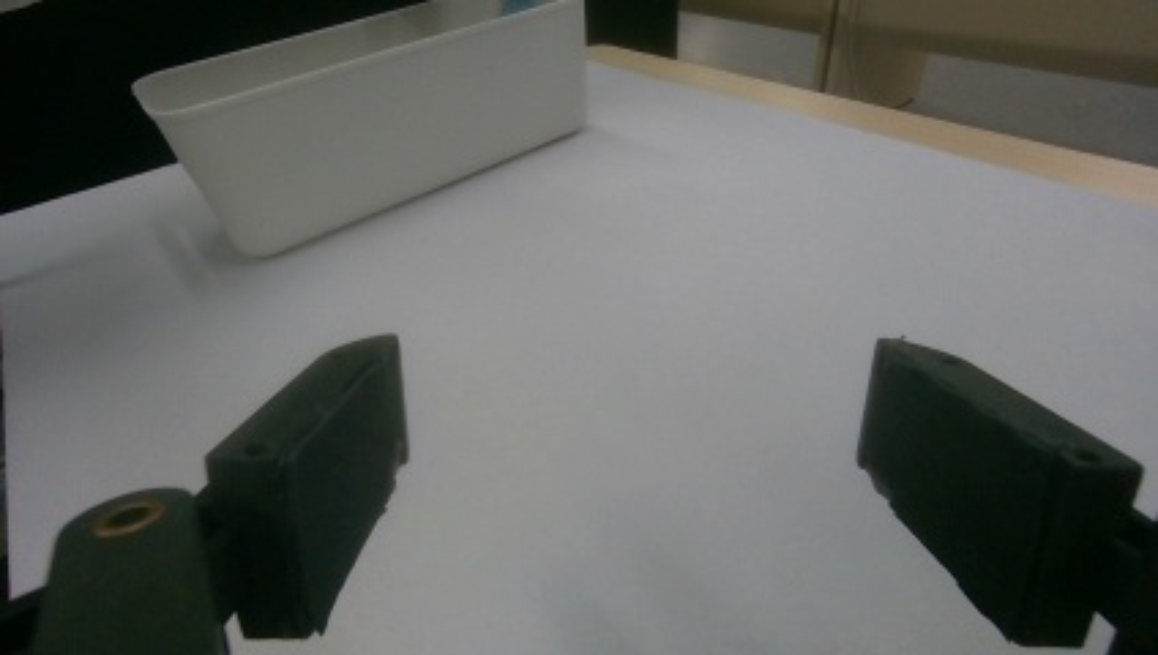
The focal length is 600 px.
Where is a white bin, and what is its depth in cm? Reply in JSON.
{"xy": [323, 124], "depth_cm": 33.5}
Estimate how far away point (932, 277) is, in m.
0.286
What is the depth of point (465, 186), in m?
0.403
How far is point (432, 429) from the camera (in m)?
0.244
